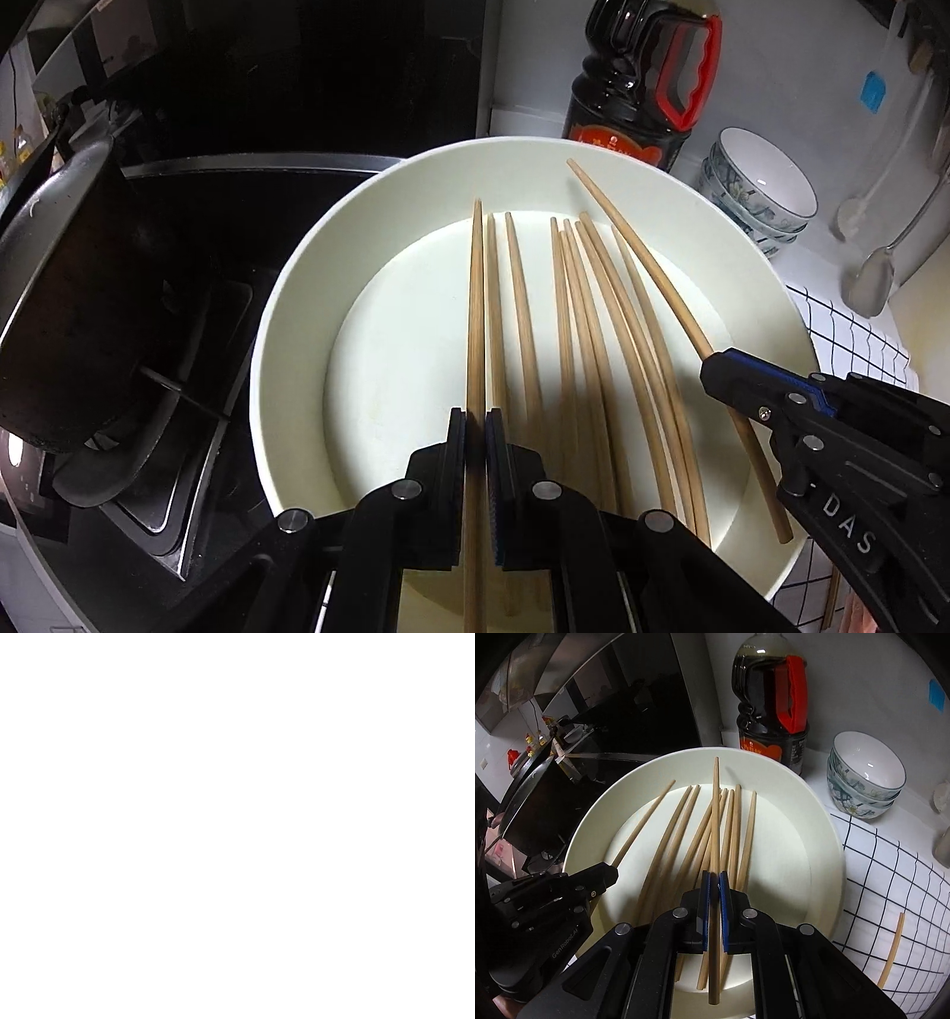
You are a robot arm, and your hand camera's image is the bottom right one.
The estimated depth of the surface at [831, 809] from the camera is 22 cm.
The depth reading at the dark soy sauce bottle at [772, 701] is 16 cm.
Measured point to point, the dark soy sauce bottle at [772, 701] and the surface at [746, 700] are 3 cm apart.
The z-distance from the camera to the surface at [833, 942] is 14 cm.
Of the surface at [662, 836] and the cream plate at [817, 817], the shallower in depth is the cream plate at [817, 817].
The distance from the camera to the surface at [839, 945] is 14 cm.
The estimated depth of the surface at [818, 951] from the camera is 5 cm.
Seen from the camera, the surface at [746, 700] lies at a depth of 17 cm.
